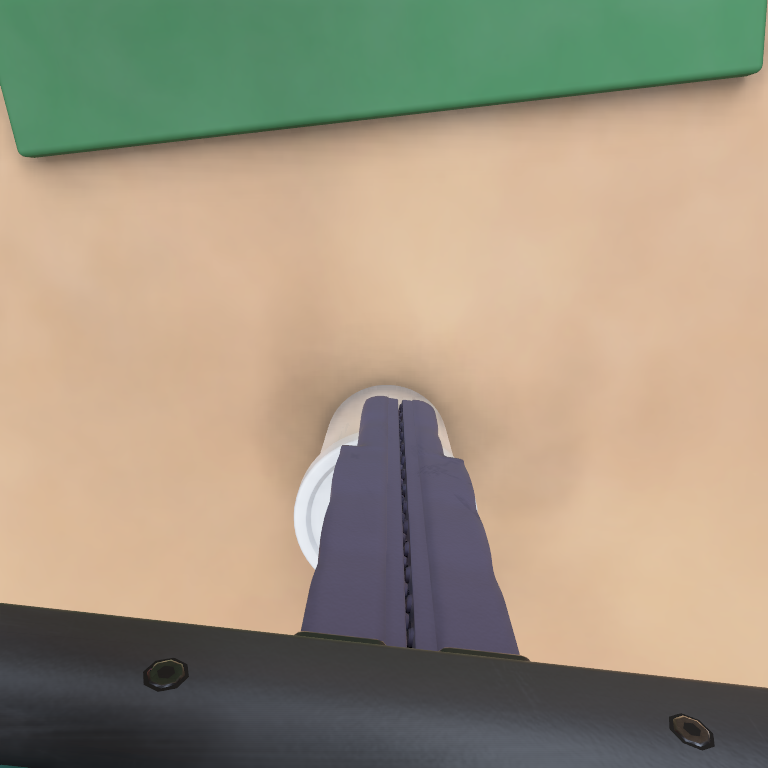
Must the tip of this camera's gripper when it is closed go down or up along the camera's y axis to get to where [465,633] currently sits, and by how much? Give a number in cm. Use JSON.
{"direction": "down", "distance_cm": 2.3}

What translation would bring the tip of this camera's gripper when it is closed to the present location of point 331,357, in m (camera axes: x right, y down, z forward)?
(-0.031, -0.030, 0.106)

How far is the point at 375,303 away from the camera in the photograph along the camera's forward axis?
305 millimetres

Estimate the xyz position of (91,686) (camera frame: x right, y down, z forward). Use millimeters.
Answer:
(-31, 32, 64)

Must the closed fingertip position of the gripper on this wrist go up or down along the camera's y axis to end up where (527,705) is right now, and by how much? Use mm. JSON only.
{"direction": "down", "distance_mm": 20}

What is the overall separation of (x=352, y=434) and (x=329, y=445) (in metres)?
0.03

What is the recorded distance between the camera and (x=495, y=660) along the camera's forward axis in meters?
0.07

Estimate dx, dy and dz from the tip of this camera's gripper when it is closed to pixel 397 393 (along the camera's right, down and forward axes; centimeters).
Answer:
(0.3, -1.1, 9.5)

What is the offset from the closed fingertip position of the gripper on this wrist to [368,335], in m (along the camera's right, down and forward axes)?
(-0.012, -0.041, 0.102)

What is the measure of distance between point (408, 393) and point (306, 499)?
8.8 cm

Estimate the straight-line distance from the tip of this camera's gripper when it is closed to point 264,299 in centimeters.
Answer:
13.0

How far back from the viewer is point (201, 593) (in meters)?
0.36

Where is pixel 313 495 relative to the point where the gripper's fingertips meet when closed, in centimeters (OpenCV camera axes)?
(-3.2, 2.8, 3.6)

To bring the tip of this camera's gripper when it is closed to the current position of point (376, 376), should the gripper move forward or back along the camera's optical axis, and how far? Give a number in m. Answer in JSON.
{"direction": "forward", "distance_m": 0.109}

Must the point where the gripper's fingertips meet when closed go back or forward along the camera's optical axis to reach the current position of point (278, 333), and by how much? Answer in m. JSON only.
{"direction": "forward", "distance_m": 0.103}

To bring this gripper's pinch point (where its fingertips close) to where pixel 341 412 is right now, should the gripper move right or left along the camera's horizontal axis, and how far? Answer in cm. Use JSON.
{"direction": "left", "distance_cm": 2.5}

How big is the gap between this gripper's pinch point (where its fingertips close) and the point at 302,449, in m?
0.13

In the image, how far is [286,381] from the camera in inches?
12.51

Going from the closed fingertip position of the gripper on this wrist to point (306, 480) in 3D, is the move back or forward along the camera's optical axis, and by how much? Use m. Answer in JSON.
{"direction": "forward", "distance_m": 0.033}
